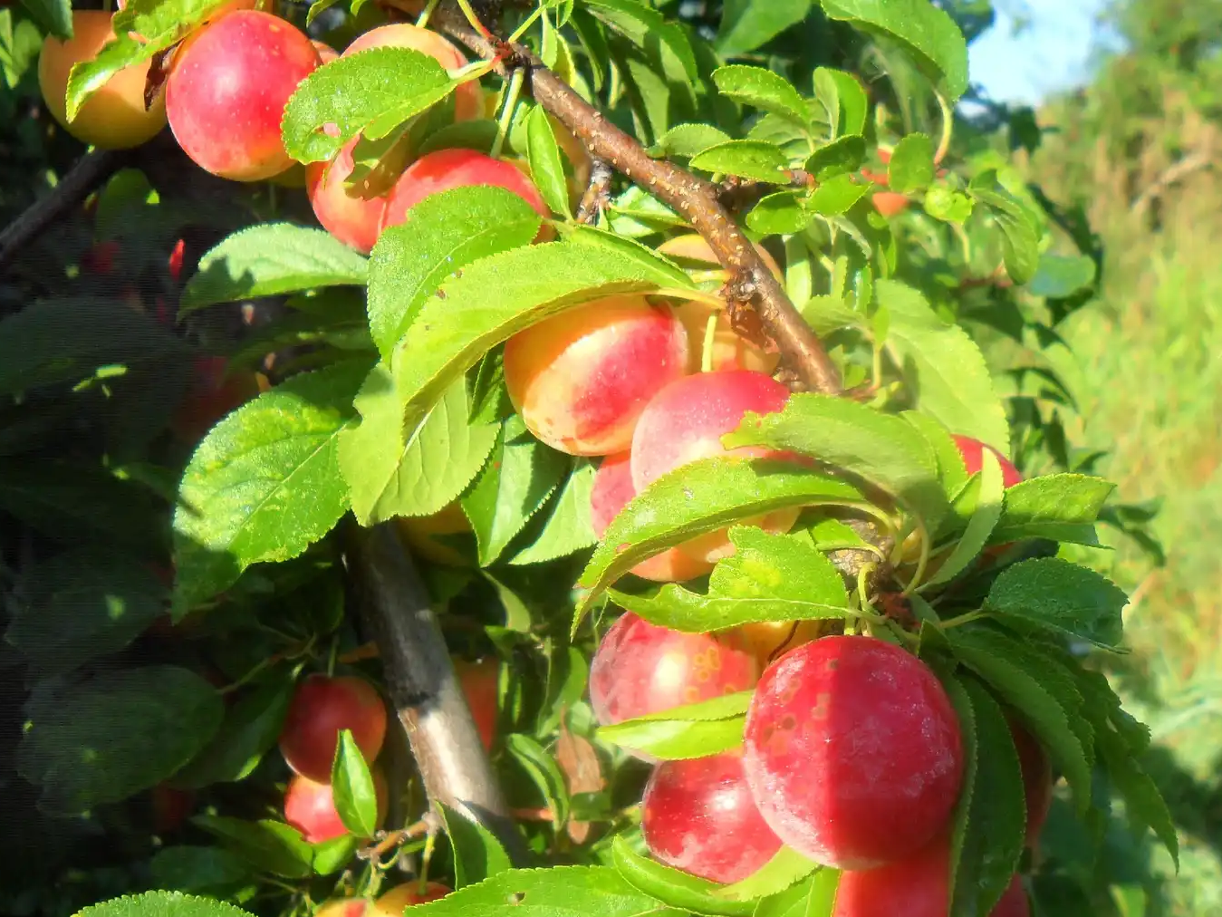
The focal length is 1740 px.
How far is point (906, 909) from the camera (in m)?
0.278
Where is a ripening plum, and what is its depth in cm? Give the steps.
Pixel: (853, 751)
Opposite edges: (813, 642), (893, 859)
Size in the image = √((893 - 813)² + (859 - 642)²) = 231 px
Real size ≈ 3.5 cm
Distance = focal length × real size / size in the image = 1740 × 3.5 / 231 = 26.4 cm
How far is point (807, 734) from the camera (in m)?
0.263
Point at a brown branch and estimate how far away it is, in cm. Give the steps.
Pixel: (674, 197)
Opposite edges: (444, 5), (837, 371)
Size in the image = √((837 - 444)² + (371 - 5)²) = 537 px
Real size ≈ 9.4 cm
Distance = focal length × real size / size in the image = 1740 × 9.4 / 537 = 30.5 cm
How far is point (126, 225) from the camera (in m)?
0.405
